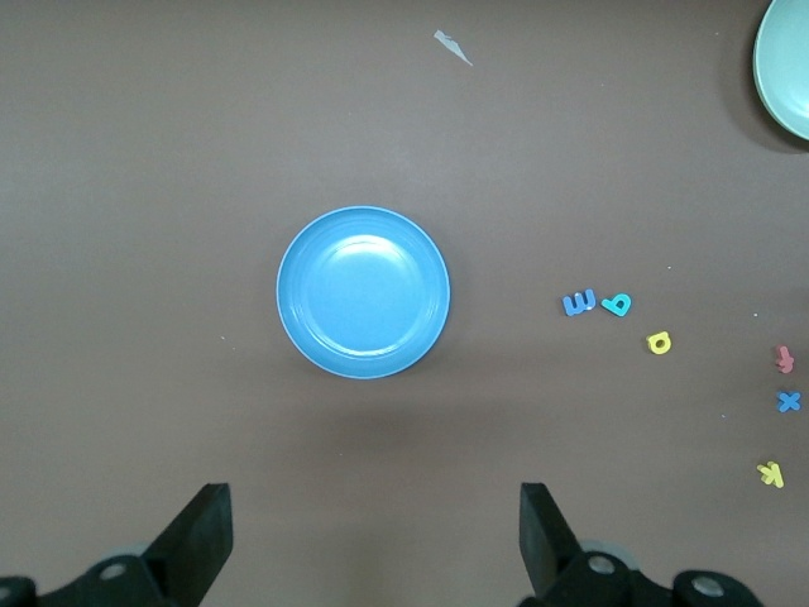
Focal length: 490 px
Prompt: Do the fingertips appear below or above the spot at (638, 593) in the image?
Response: above

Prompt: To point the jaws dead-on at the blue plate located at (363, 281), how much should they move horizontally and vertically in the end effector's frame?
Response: left by 0.043 metres, up by 0.059 metres

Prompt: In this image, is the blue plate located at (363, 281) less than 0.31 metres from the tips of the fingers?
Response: no

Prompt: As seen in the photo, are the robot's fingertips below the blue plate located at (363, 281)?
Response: yes

